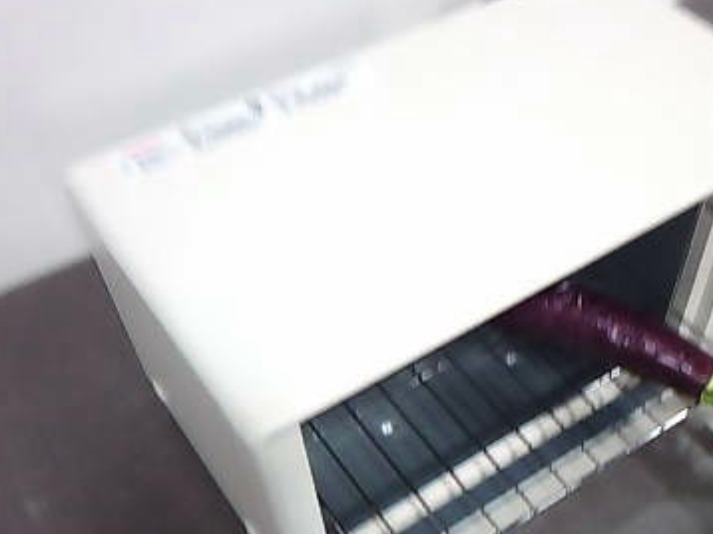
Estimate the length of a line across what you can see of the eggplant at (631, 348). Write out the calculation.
Real size ≈ 3.1 cm
Edge pixels: (624, 367), (644, 317)
Size in the image = √((644 - 624)² + (367 - 317)²) = 54 px
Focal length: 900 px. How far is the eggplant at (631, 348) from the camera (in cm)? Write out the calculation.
Distance = focal length · real size / size in the image = 900 · 3.1 / 54 = 51.7 cm
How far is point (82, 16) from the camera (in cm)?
59.8
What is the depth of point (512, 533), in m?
0.561
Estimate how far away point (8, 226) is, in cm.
67.0
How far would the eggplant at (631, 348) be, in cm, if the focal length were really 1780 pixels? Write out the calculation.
Distance = focal length · real size / size in the image = 1780 · 3.1 / 54 = 102.2 cm
